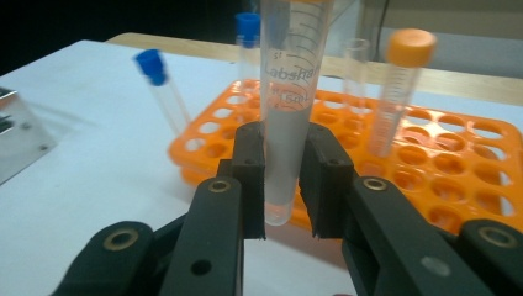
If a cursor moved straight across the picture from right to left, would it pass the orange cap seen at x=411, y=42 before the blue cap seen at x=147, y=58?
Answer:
yes
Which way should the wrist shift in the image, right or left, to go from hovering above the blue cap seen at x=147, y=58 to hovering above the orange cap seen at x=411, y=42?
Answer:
right
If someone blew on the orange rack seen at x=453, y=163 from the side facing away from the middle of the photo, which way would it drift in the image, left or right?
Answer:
left
